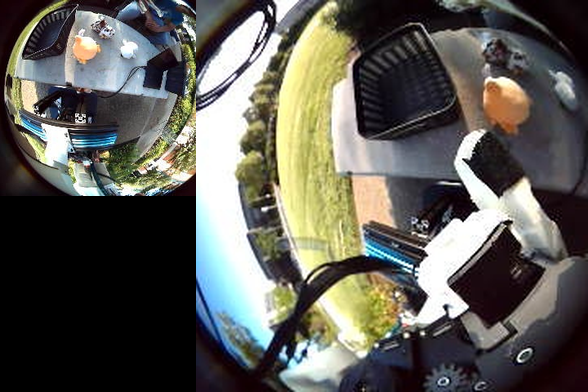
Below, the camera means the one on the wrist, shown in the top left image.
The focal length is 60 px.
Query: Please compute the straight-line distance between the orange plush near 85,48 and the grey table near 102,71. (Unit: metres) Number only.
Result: 0.178
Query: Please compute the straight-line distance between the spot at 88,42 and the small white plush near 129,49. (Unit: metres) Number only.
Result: 0.235
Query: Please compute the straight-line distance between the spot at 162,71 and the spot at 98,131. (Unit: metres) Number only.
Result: 0.892
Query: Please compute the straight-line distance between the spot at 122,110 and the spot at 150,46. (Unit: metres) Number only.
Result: 1.135
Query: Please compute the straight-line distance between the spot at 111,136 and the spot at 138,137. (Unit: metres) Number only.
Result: 2.240
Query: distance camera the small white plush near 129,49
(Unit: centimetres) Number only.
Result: 25.8
